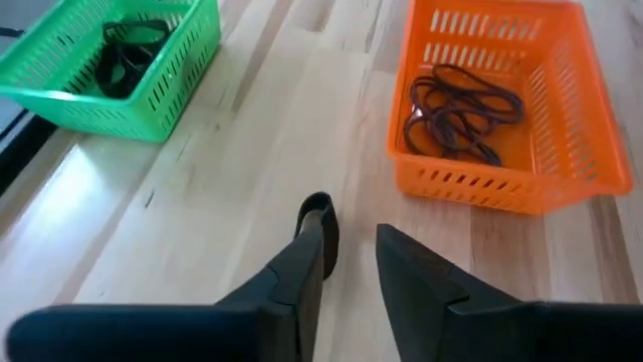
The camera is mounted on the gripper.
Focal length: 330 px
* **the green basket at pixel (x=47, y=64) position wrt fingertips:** 21.7 cm left, 5.7 cm up and 16.0 cm forward.
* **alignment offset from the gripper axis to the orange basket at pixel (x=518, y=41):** 13.4 cm right and 7.3 cm up.
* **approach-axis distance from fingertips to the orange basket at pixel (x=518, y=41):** 16.5 cm.
